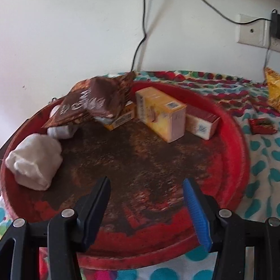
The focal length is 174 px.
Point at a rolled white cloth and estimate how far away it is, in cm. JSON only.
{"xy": [35, 163], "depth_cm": 16.2}
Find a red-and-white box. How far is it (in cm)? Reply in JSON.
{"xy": [201, 121], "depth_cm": 24.0}
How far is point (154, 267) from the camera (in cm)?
11.5
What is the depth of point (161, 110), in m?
0.231
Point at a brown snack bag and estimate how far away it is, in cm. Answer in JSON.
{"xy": [93, 100], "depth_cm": 19.4}
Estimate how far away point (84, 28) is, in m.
0.413
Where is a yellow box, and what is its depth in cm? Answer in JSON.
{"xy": [160, 112], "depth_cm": 23.4}
